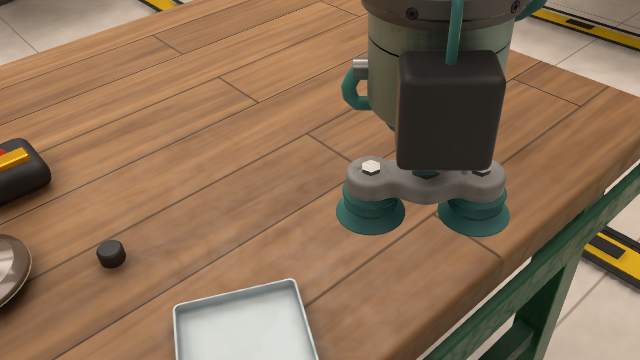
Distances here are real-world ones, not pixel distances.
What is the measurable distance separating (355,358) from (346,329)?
3.7 cm

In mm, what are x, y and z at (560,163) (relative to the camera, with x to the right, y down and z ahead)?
(347, -24, 806)

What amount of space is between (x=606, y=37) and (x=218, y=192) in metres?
2.687

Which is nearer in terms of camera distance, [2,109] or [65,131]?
[65,131]

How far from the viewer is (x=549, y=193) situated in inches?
29.82

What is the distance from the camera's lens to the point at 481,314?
68.4 cm

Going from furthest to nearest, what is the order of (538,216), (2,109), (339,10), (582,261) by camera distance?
(582,261), (339,10), (2,109), (538,216)

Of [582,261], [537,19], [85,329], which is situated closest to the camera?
[85,329]

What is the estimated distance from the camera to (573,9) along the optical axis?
3.135 m

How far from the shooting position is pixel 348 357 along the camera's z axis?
579 millimetres

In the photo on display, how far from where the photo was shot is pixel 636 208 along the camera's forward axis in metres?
1.892

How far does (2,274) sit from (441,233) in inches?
20.73

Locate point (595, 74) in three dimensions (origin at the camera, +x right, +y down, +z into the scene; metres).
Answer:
(1.273, -0.488, 2.581)

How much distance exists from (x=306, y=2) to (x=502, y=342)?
87.9cm

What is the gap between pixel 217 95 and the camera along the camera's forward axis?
3.273 feet

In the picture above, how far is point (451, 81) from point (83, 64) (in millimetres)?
1095

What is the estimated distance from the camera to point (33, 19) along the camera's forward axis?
3.387m

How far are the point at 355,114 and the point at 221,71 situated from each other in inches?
11.76

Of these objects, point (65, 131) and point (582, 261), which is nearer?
point (65, 131)

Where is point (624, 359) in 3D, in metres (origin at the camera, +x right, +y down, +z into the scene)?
(0.798, 0.470, 1.463)

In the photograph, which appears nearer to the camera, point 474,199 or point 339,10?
point 474,199

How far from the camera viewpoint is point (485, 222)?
0.823 ft

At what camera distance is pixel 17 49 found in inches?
121.06
